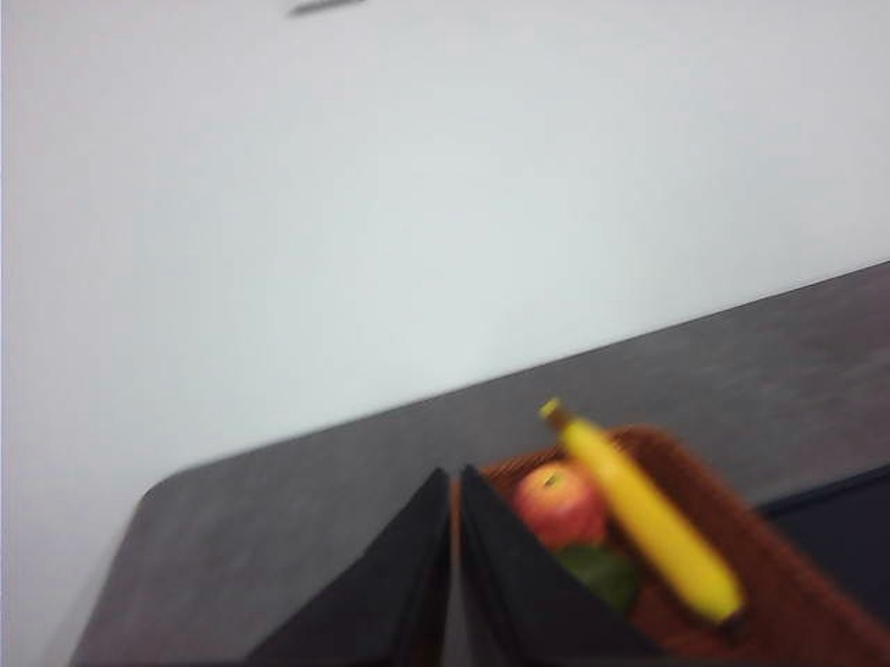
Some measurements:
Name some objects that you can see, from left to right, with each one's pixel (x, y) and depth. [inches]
- red apple: [559, 503], 17.7 in
- green avocado: [612, 577], 16.0 in
- yellow banana: [697, 574], 15.7 in
- brown tray: [797, 616], 14.3 in

